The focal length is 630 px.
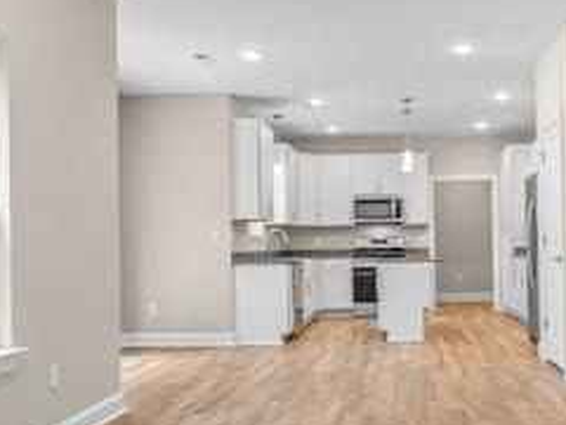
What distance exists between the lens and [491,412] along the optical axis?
366cm

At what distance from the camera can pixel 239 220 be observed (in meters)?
7.10

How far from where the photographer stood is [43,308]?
3291 millimetres

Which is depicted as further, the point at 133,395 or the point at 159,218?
the point at 159,218

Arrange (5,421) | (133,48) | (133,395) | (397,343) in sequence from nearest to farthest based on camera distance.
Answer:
(5,421) < (133,395) < (133,48) < (397,343)

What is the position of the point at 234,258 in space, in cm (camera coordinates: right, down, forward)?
(-48, 53, 693)

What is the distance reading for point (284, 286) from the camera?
22.2ft

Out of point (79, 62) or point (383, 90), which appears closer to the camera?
point (79, 62)

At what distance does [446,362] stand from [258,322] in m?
2.21

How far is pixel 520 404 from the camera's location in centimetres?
379

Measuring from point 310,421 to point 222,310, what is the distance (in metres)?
3.22

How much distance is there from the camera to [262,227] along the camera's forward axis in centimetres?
801

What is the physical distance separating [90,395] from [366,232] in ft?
20.5

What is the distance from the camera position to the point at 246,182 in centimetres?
700

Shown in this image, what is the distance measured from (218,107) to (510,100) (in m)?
3.29

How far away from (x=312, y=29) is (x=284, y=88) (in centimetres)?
180

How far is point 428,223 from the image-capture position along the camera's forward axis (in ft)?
29.9

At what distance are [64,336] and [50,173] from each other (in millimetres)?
847

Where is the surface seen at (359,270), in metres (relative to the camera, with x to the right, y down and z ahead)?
(1.13, 0.85, 8.82)

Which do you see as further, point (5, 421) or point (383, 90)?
point (383, 90)

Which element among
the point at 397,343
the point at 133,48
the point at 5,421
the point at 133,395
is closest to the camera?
the point at 5,421

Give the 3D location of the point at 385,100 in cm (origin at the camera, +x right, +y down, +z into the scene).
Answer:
(121, -124, 714)

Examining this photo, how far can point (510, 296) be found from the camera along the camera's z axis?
8644 mm
